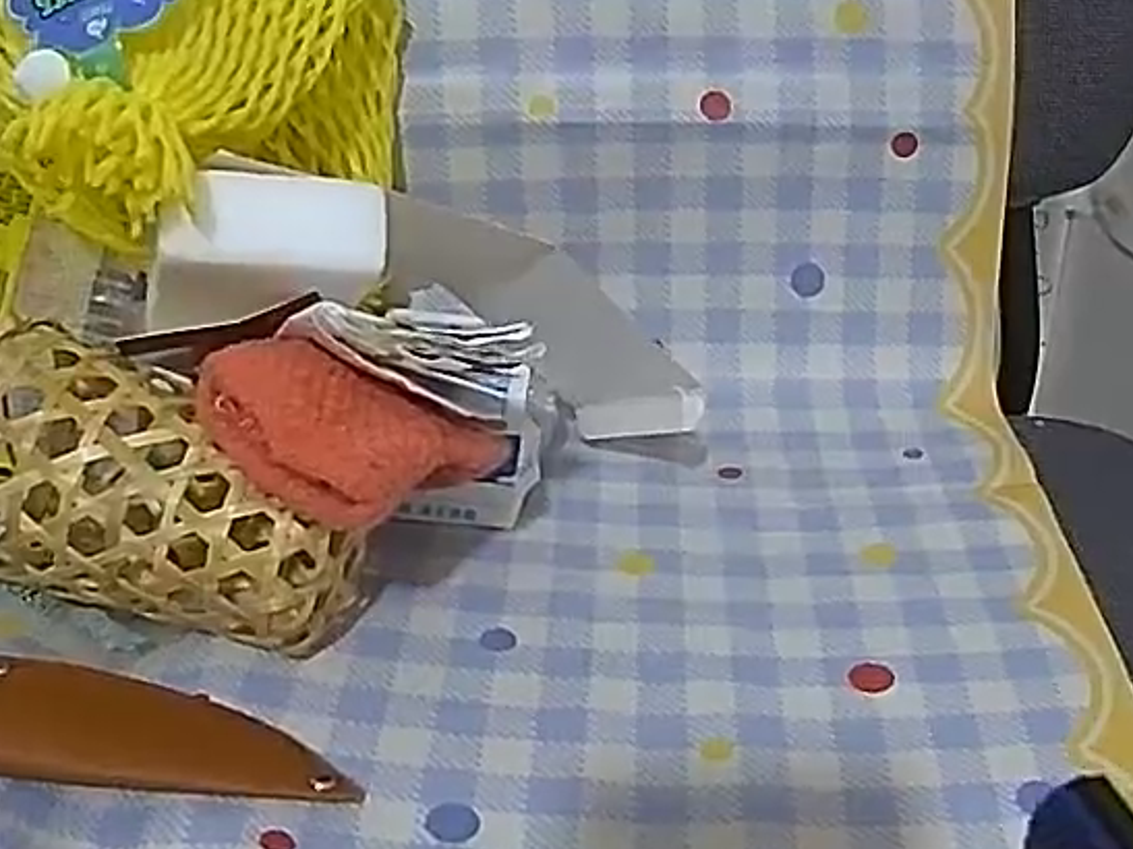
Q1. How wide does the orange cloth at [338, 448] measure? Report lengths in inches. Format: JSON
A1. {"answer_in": 1.8}

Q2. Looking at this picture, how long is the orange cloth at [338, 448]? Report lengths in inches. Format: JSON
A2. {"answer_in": 2.9}

